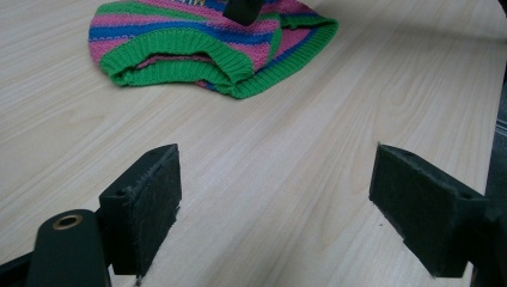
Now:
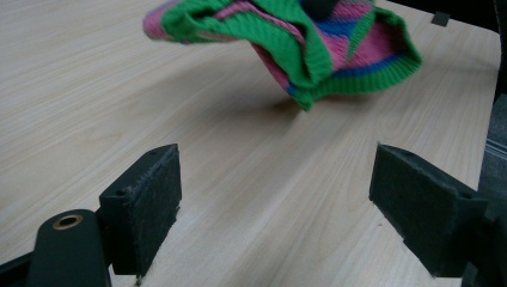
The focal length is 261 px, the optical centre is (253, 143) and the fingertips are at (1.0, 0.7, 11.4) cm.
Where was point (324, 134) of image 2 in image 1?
[325, 111]
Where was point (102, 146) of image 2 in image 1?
[82, 130]
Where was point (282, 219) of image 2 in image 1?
[281, 204]
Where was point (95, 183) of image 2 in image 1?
[75, 170]
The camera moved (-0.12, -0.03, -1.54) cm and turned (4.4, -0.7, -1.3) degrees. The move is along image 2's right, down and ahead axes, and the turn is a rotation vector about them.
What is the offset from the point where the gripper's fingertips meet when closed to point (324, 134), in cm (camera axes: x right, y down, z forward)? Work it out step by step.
Match in image 1: (325, 111)
Lens distortion: small
Without the rotation = (325, 111) rotated by (-4.4, 0.7, 1.3) degrees = (328, 133)
Parallax in x = 328 - 324 = 4 px, too small to triangulate
Depth: about 21.3 cm
Right of the camera = (x - centre x) * depth / focal length = (324 - 253) * 21.3 / 261 = 5.8 cm
Down from the camera = (y - centre y) * depth / focal length = (134 - 143) * 21.3 / 261 = -0.7 cm
Offset = (right, down, depth) - fingertips = (5.8, -0.7, 21.3) - (1.0, 0.7, 11.4) = (4.8, -1.4, 9.9) cm
Would the fingertips close on that exact spot? no
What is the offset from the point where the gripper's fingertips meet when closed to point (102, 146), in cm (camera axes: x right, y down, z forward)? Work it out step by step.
Match in image 1: (82, 130)
Lens distortion: small
Without the rotation = (82, 130) rotated by (-4.4, 0.7, 1.3) degrees = (87, 146)
Parallax in x = 87 - 102 = -15 px
Pixels from centre = 87 - 253 = -166 px
Depth = (focal length * move right - pixels from centre * move ahead) / parallax = (261 * (-0.12) - (-166) * (-1.54)) / (-15) = (-31.32 - 255.64) / (-15) = -286.96 / (-15) = 19.1 cm
Right of the camera: about -11.2 cm
Down from the camera: about 0.2 cm
Offset = (right, down, depth) - fingertips = (-11.2, 0.2, 19.1) - (1.0, 0.7, 11.4) = (-12.2, -0.5, 7.7) cm
Would the fingertips close on that exact spot? no
